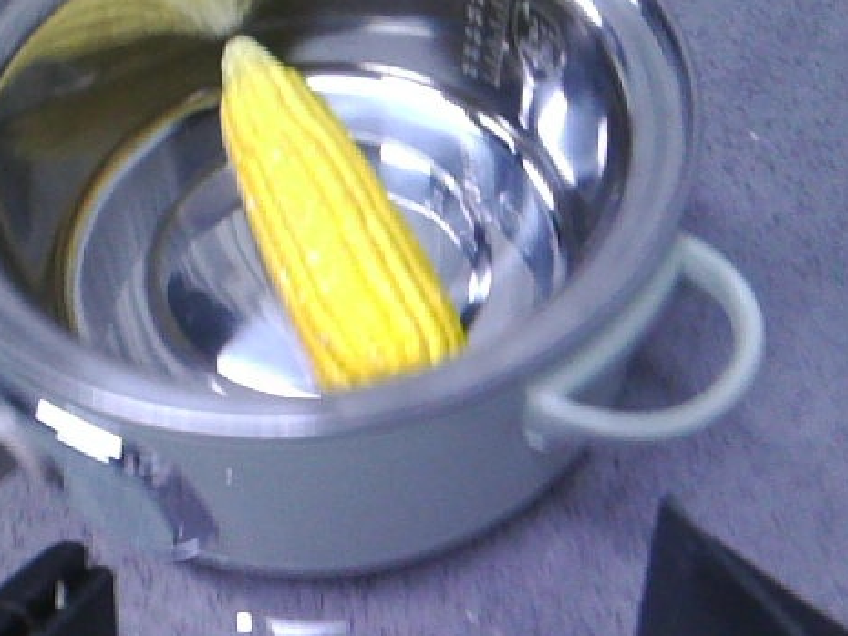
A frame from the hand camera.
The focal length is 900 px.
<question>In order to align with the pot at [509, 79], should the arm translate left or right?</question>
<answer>Right.</answer>
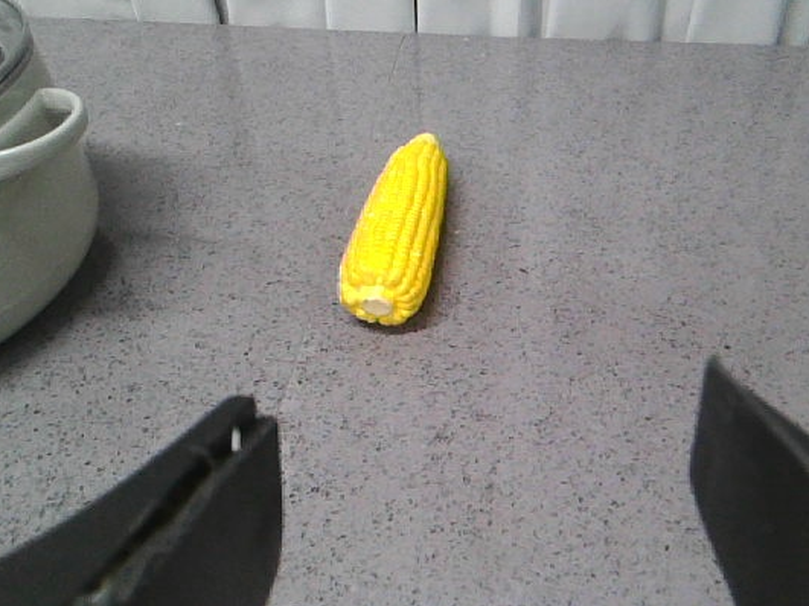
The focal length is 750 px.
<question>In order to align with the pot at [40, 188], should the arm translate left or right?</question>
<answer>Left.</answer>
